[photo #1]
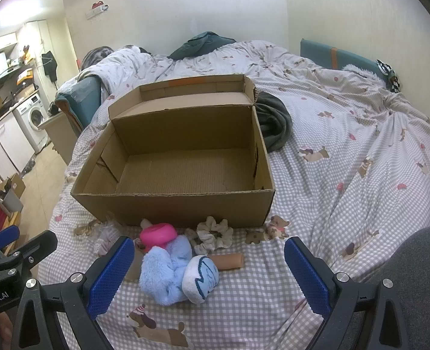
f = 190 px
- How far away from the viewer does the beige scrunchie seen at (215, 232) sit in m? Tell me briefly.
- Approximately 0.242 m.
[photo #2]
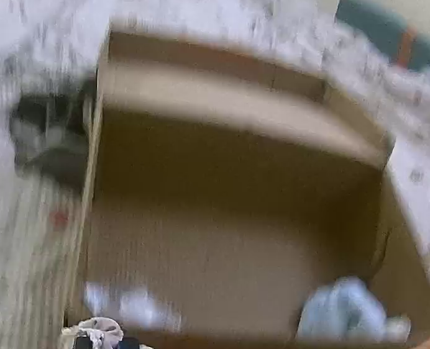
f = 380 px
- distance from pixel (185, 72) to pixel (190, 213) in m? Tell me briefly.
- roughly 0.190 m
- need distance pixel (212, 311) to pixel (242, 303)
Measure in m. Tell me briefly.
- The distance is about 0.030 m.
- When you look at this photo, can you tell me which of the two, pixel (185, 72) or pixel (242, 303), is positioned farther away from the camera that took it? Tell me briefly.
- Pixel (185, 72) is further away.
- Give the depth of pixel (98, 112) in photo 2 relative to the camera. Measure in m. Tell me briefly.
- 0.281 m, roughly.
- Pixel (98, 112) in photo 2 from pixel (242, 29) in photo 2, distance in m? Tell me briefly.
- About 0.952 m, straight-line.
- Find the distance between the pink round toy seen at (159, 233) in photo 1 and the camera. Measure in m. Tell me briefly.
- That's 0.210 m.
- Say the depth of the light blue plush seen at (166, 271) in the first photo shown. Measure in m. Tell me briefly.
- Depth: 0.167 m.
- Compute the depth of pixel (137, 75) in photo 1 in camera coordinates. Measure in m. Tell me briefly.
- The camera is 0.892 m from pixel (137, 75) in photo 1.
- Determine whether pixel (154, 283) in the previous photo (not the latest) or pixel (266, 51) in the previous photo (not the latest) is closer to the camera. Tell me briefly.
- The nearer one is pixel (154, 283) in the previous photo (not the latest).
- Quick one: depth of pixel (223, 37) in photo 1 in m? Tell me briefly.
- Pixel (223, 37) in photo 1 sits about 1.276 m away.
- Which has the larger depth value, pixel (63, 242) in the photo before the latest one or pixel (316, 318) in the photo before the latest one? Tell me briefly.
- Pixel (63, 242) in the photo before the latest one.
